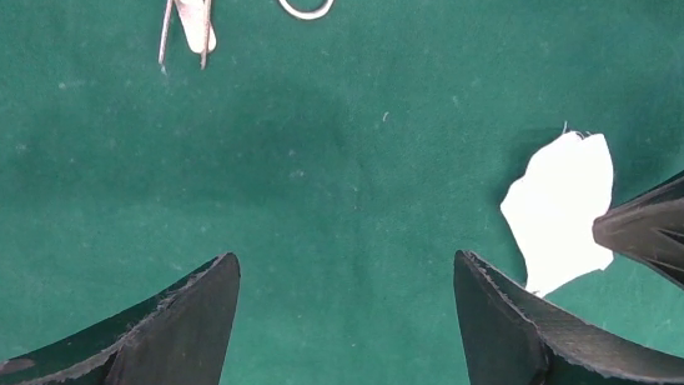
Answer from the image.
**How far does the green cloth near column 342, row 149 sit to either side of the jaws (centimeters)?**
Left: 0.4 cm

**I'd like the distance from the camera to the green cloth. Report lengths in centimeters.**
Approximately 20.4 cm

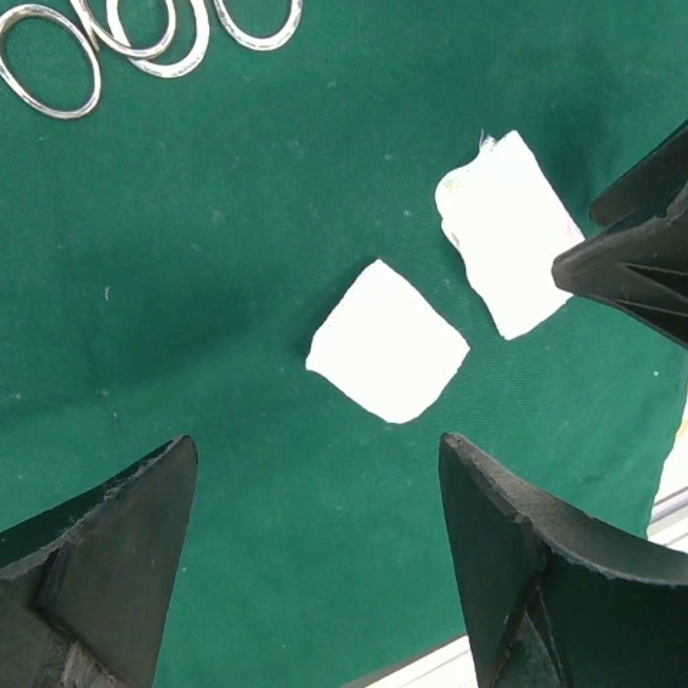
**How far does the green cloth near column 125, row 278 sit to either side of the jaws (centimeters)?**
Left: 6.2 cm

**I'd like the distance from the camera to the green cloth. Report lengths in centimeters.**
Approximately 17.5 cm

